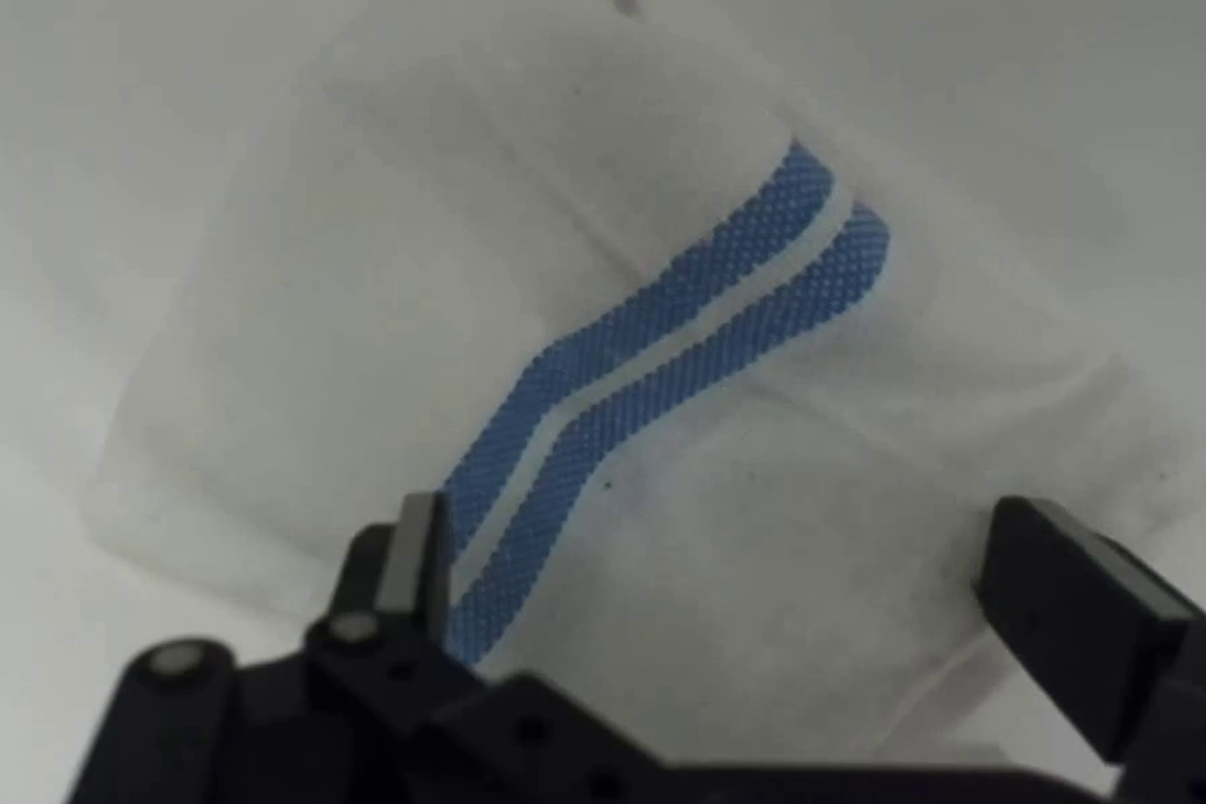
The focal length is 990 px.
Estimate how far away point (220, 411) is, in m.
0.188
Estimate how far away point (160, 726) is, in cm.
9.5
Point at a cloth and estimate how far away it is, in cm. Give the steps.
Location: (576, 298)
Edge pixels: (244, 155), (969, 706)
Apparent size = √((969 - 244)² + (706 - 155)²) = 911 px
Real size ≈ 17.6 cm
Distance from the camera = focal length × real size / apparent size = 990 × 17.6 / 911 = 19.1 cm
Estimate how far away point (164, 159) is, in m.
0.186
